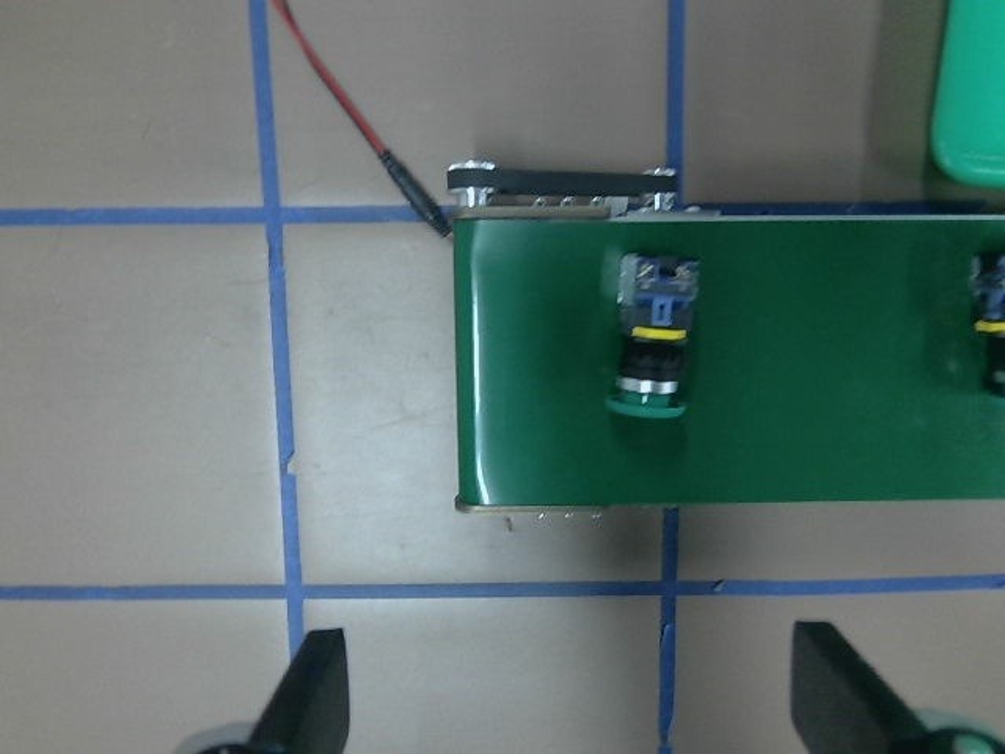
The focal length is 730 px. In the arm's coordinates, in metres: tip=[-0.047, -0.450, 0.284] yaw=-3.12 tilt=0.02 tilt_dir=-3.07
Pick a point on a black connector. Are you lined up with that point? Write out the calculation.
Black connector: at (424, 204)
Going straight down, the gripper lands at: (527, 443)
Offset right in the image ≈ -0.055 m
Offset up in the image ≈ 0.129 m
Image right, in the arm's axes = (cos(yaw), sin(yaw)) = (cos(-3.12), sin(-3.12)) = (-1.000, -0.022)
Image up, in the arm's axes = (-sin(yaw), cos(yaw)) = (0.022, -1.000)
Move = offset right × image right + offset up × image up = -0.055 × (-1.000, -0.022) + 0.129 × (0.022, -1.000) = (0.058, -0.128) m
New position = tip + move = (-0.047, -0.450) + (0.058, -0.128) = (0.011, -0.578) m
Length of the move = √(0.058² + (-0.128)²) = 0.141 m
Lined up (within 0.02 m)? 0.141 ≥ 0.02, so no
